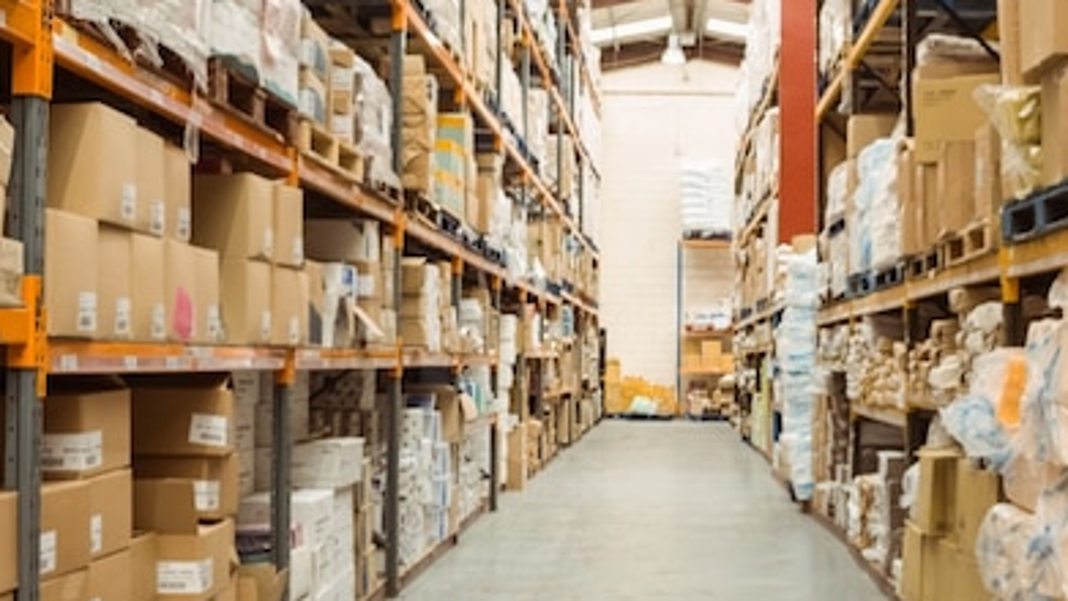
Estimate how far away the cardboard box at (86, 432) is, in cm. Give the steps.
Opposite edges: (43, 432), (131, 432)
Physical size ≈ 21.7 cm
Apparent size = 131 - 43 = 88 px
Focal length ≈ 1190 px
Distance = focal length * physical size / apparent size = 1190 * 21.7 / 88 = 293.4 cm
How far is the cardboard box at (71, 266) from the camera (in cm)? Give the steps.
Opposite edges: (72, 213), (71, 337)
Physical size ≈ 28.5 cm
Apparent size = sqrt((72 - 71)^2 + (337 - 213)^2) = 124 px
Distance = focal length * physical size / apparent size = 1190 * 28.5 / 124 = 273.5 cm
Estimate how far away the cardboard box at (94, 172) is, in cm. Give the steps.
Opposite edges: (98, 102), (99, 222)
Physical size ≈ 29.1 cm
Apparent size = sqrt((99 - 98)^2 + (222 - 102)^2) = 120 px
Distance = focal length * physical size / apparent size = 1190 * 29.1 / 120 = 288.6 cm
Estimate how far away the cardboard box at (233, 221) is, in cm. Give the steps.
Opposite edges: (233, 173), (233, 257)
Physical size ≈ 28.0 cm
Apparent size = 257 - 173 = 84 px
Distance = focal length * physical size / apparent size = 1190 * 28.0 / 84 = 396.7 cm
